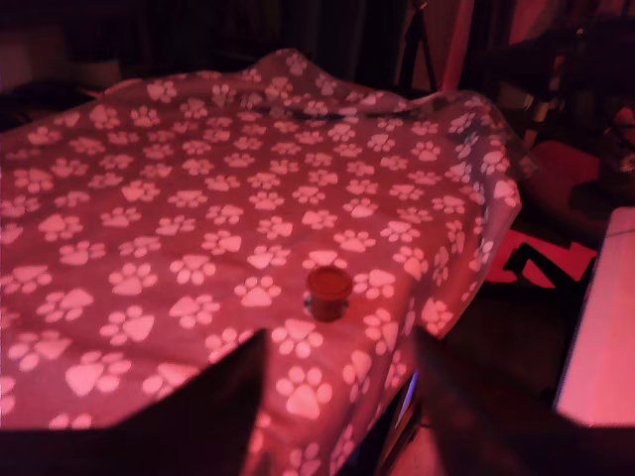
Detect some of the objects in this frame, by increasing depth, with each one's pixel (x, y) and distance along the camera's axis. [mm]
1. white panel: [597, 388]; 274 mm
2. small red jar: [329, 288]; 285 mm
3. paw print blanket: [150, 228]; 370 mm
4. black tripod: [417, 32]; 1260 mm

